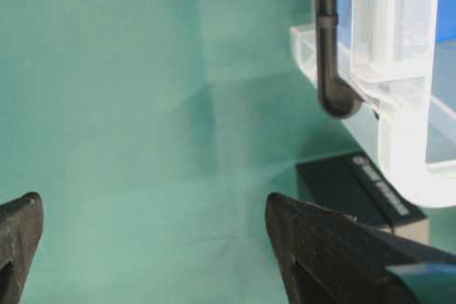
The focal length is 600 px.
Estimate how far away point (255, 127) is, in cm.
40.3
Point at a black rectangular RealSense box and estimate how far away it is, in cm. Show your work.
Position in the image: (344, 183)
Edges: (301, 163), (420, 210)
Size in pixels = sqrt((420 - 301)^2 + (210 - 163)^2) = 128 px
Actual size: about 8.7 cm
Depth = focal length * actual size / size in pixels = 600 * 8.7 / 128 = 40.8 cm
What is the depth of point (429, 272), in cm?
9.9
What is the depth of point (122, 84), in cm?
38.3
